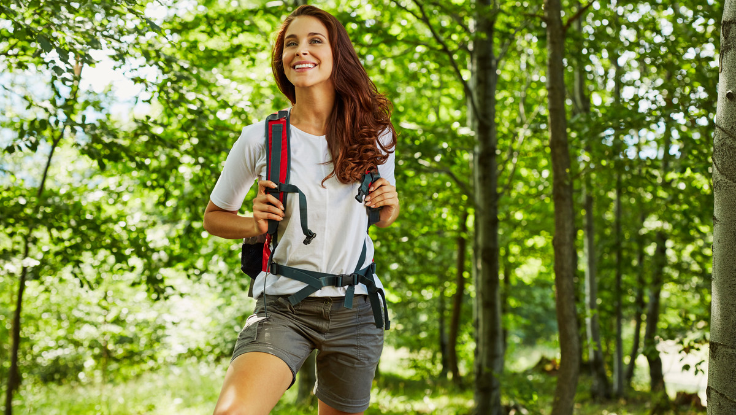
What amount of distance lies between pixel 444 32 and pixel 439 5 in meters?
1.82

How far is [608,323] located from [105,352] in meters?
11.6

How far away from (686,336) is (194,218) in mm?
4775

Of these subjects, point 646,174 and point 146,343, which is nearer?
point 646,174

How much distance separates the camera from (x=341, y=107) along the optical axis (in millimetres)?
2252

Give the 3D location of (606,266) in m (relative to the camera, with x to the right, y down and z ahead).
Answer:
(4.87, 1.21, 11.03)

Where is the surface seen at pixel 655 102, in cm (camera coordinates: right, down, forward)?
(251, -91, 471)

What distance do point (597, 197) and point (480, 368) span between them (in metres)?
4.76

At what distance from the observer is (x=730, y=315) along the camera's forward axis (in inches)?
71.4

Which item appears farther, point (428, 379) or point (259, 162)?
point (428, 379)

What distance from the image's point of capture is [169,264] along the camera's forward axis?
5.63 metres

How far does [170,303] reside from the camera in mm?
14352

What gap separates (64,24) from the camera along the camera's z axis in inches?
126

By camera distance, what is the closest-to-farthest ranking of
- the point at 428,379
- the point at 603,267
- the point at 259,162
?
1. the point at 259,162
2. the point at 603,267
3. the point at 428,379

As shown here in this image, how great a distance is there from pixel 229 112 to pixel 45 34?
2.32 metres

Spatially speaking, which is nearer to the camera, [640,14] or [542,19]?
[542,19]

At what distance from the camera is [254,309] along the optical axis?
2.09 m

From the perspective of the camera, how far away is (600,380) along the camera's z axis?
10273 millimetres

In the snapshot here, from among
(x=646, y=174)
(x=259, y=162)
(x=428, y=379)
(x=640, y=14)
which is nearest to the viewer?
(x=259, y=162)

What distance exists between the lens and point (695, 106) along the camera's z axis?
4.48 meters

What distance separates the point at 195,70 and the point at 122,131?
1.00 meters

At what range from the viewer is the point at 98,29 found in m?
3.39

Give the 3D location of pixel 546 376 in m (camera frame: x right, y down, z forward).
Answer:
(5.01, 4.73, 15.13)
